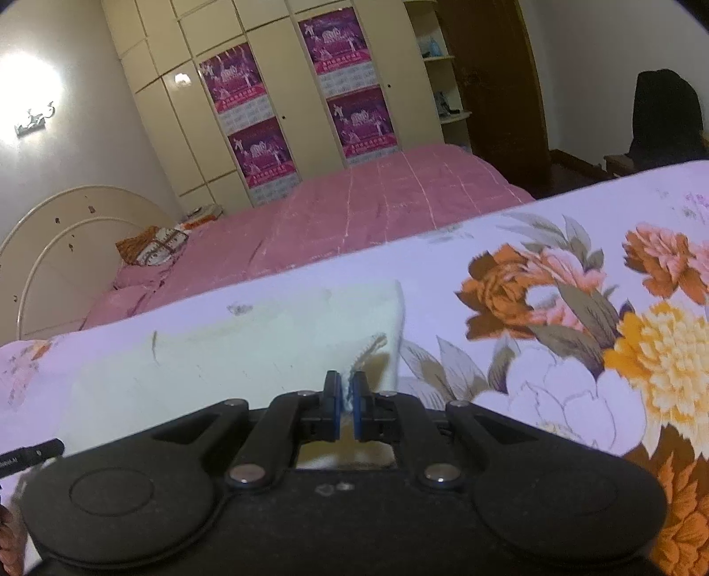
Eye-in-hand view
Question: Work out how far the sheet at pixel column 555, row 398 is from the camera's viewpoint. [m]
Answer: Roughly 0.153 metres from the viewpoint.

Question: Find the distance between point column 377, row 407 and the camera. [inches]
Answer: Approximately 3.9 inches.

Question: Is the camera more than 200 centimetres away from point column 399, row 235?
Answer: nope

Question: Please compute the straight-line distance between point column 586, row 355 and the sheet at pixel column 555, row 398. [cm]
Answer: Approximately 3.9 centimetres.

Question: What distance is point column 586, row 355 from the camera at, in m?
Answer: The depth is 0.164 metres.

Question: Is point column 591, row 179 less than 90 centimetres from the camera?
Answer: nope

